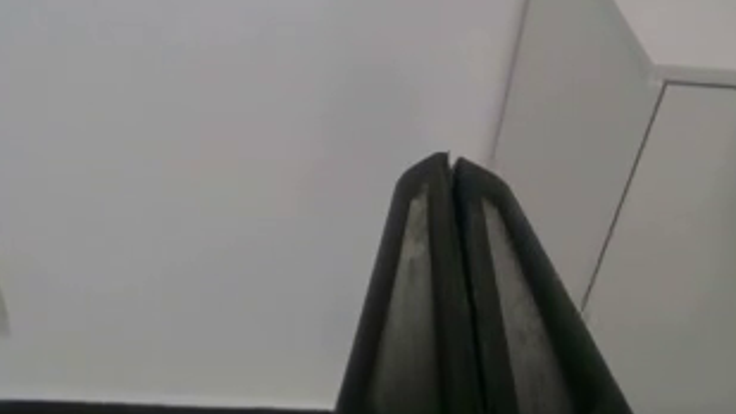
From where the picture was taken, the spot at pixel (279, 284) is about 1008 millimetres away.
For the spot at pixel (84, 381) versus the spot at pixel (527, 20), closer to the camera is the spot at pixel (527, 20).
In this image, the depth of the spot at pixel (15, 362) is roughly 1092 millimetres.
From the viewpoint of this photo, the spot at pixel (98, 205) is 916 millimetres away.
The spot at pixel (665, 93) lies at roughly 463 millimetres from the camera.
In this image, the depth of the spot at pixel (368, 215) is roughly 932 millimetres.
Taking depth into account, the spot at pixel (368, 215) and the spot at pixel (98, 205) are 315 millimetres apart.
